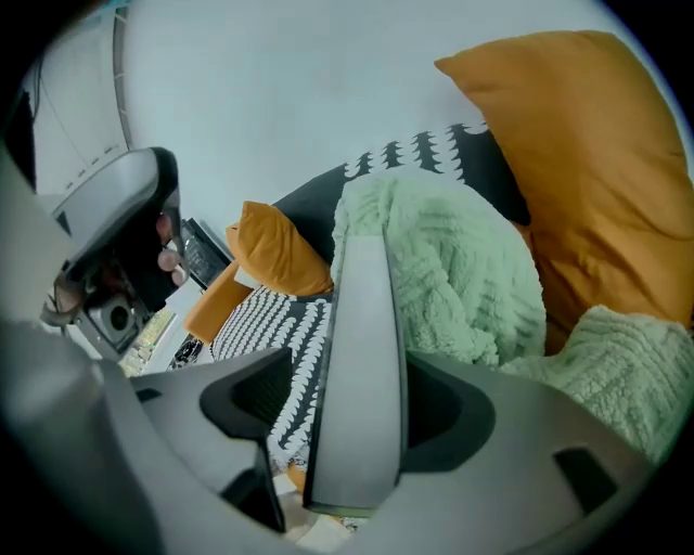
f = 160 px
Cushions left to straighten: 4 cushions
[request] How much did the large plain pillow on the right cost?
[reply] I can't tell from the photo.
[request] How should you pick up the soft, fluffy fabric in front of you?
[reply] Pinch a fold gently between the jaws and lift slowly so it doesn't snag.
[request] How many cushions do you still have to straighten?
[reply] 4 cushions
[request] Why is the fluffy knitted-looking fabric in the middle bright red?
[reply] It isn't red; it's pale green.
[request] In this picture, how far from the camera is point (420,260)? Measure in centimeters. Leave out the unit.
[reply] 13.0
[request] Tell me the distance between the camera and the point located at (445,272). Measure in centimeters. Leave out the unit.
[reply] 12.1
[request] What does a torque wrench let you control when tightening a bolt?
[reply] How much turning force is applied.
